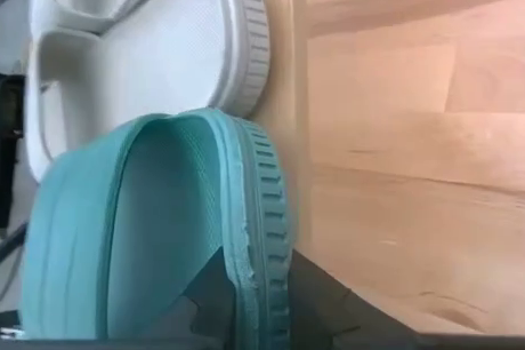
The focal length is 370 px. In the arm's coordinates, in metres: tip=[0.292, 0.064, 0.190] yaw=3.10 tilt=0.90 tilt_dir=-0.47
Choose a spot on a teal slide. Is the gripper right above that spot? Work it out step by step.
Teal slide: at (167, 192)
Where the gripper would land: (464, 217)
Error right in the image ≈ -0.045 m
Error up in the image ≈ 0.018 m
Image right, in the arm's axes = (cos(yaw), sin(yaw)) = (cos(3.10), sin(3.10)) = (-0.999, 0.042)
Image up, in the arm's axes = (-sin(yaw), cos(yaw)) = (-0.042, -0.999)
Move = error right · image right + error up · image up = -0.045 · (-0.999, 0.042) + 0.018 · (-0.042, -0.999) = (0.044, -0.020) m
New position = tip + move = (0.292, 0.064) + (0.044, -0.020) = (0.336, 0.044) m
Length of the move = √(0.044² + (-0.020)²) = 0.048 m
Lined up (within 0.02 m)? 0.048 ≥ 0.02, so no
